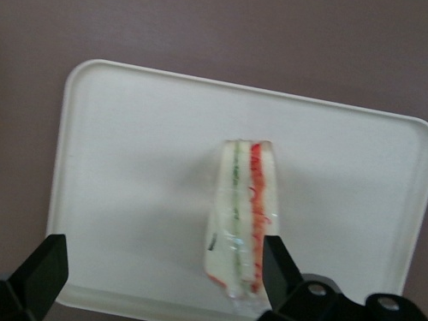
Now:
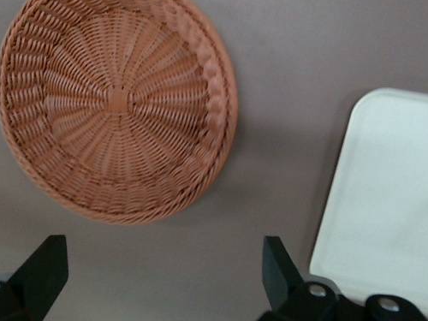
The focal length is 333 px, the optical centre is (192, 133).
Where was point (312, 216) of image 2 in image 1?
[44, 215]
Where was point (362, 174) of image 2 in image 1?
[93, 162]
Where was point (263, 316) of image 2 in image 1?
on the gripper
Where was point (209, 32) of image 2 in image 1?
out of view
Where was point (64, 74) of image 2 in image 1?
out of view
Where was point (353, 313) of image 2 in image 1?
on the gripper
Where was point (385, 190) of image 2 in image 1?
[120, 181]
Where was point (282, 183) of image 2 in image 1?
[7, 175]
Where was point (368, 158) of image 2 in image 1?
[97, 143]
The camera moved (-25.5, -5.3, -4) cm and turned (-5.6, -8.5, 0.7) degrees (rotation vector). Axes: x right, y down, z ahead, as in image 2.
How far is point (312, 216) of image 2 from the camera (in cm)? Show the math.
In image 1: (44, 215)
Lens distortion: small
Corrected for the turn = (44, 215) rotated by (5.6, 8.5, -0.7) degrees = (103, 179)
Disparity in x = 103 - 312 = -209 px
Pixels from centre = 103 - 192 = -89 px
Depth = (focal length * move right - pixels from centre * move ahead) / disparity = (333 * (-25.5) - (-89) * (-4)) / (-209) = (-8491.5 - 356) / (-209) = -8847.5 / (-209) = 42.3 cm
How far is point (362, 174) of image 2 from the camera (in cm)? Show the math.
In image 1: (93, 162)
Lens distortion: small
Corrected for the turn = (93, 162) rotated by (5.6, 8.5, -0.7) degrees = (145, 130)
Disparity in x = 145 - 362 = -217 px
Pixels from centre = 145 - 192 = -47 px
Depth = (focal length * move right - pixels from centre * move ahead) / disparity = (333 * (-25.5) - (-47) * (-4)) / (-217) = (-8491.5 - 188) / (-217) = -8679.5 / (-217) = 40.0 cm
